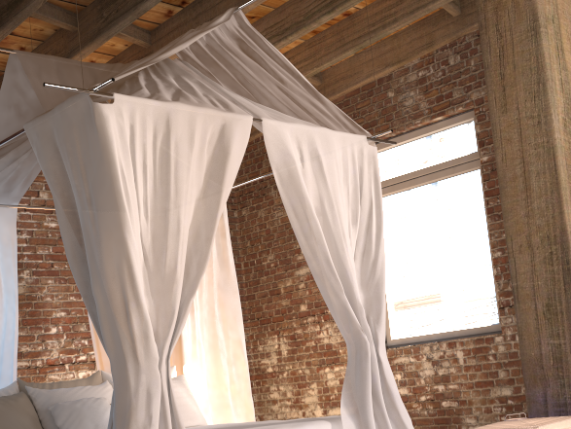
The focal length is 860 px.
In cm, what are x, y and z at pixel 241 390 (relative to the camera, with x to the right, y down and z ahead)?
(-30, 124, 604)

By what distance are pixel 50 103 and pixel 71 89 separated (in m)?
0.80

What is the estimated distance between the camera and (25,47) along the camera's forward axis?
6854mm

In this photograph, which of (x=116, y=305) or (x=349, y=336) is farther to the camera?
(x=349, y=336)

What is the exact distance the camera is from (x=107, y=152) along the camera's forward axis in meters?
3.89

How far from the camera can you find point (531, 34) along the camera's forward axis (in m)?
3.30

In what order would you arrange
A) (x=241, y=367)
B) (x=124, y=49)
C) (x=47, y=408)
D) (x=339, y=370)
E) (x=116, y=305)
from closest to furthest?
(x=116, y=305) < (x=47, y=408) < (x=241, y=367) < (x=124, y=49) < (x=339, y=370)

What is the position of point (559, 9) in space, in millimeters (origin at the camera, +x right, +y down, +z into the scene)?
(1090, -824, 3397)

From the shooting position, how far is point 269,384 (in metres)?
8.40

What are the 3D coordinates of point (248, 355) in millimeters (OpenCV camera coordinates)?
(-363, 1407, 8605)

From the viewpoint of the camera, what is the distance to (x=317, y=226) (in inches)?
181

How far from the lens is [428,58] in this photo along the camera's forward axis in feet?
23.2

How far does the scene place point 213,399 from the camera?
6160 millimetres

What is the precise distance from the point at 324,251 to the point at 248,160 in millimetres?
4271

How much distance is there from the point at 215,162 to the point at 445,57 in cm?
326

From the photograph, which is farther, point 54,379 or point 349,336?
point 54,379

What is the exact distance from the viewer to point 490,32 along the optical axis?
3.44 m

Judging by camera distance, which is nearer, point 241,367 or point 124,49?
point 241,367

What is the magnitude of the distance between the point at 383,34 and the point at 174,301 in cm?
344

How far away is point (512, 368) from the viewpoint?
6301 millimetres

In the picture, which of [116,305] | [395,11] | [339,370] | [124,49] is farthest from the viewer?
[339,370]

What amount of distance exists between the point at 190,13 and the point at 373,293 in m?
2.71

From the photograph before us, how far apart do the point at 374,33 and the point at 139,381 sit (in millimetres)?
3809
